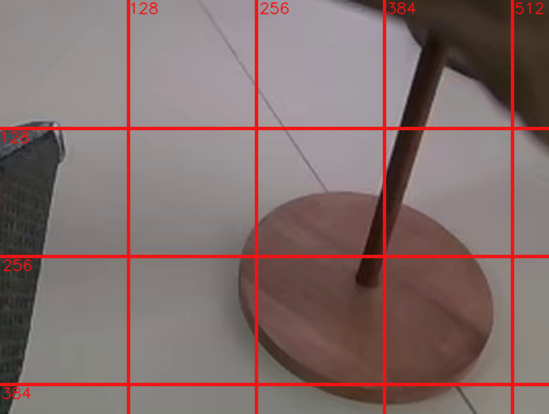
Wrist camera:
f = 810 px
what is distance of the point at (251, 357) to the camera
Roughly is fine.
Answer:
43cm.
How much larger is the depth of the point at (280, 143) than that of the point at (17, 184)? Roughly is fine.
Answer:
47cm.
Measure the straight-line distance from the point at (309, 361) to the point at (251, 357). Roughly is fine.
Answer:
3cm.
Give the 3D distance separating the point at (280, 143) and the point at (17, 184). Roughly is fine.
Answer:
48cm.
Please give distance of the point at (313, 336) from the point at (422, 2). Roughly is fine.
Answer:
21cm.
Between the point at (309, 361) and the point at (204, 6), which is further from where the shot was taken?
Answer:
The point at (204, 6).
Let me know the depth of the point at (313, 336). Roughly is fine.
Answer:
44cm.
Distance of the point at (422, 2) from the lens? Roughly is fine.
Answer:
27cm.
